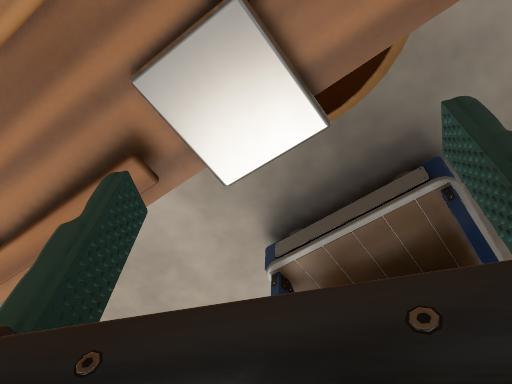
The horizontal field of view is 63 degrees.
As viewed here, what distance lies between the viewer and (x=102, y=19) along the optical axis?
25.2 centimetres

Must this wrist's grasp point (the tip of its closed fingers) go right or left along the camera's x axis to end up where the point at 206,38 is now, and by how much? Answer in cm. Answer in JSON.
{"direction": "left", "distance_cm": 3.7}

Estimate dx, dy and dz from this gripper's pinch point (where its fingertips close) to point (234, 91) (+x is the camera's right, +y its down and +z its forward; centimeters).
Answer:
(-2.2, -5.1, 11.0)

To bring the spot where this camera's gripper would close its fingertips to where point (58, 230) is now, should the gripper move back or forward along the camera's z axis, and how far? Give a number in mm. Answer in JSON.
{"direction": "back", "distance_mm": 22}

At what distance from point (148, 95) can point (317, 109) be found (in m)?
0.11

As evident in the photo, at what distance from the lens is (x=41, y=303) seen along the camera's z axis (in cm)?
10.3

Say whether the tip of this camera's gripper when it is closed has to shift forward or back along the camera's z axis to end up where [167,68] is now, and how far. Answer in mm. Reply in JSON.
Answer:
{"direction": "forward", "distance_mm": 105}

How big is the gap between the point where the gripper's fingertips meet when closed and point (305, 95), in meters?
0.12

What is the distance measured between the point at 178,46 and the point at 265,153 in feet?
0.29

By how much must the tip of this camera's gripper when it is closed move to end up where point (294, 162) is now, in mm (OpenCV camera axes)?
(96, -69, 992)

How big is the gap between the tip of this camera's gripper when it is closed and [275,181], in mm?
1030

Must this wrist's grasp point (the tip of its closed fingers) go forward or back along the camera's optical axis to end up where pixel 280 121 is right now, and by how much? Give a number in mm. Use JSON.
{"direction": "forward", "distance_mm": 119}

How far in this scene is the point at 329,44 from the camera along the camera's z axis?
254mm

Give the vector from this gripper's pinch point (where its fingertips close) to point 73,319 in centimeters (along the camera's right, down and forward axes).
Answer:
(-5.7, 4.5, -4.1)

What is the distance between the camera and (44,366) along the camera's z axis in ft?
0.22

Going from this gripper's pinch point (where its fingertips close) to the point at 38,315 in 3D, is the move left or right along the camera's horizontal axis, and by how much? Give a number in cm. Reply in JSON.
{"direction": "left", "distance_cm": 6.0}

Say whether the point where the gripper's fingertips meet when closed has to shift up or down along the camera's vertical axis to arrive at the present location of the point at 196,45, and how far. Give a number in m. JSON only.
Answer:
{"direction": "up", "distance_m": 0.075}

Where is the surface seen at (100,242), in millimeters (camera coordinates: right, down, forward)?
(-48, 16, 130)

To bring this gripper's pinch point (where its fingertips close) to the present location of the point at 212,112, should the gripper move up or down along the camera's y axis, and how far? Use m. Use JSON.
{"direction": "up", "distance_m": 0.040}

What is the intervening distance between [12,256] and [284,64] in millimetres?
271
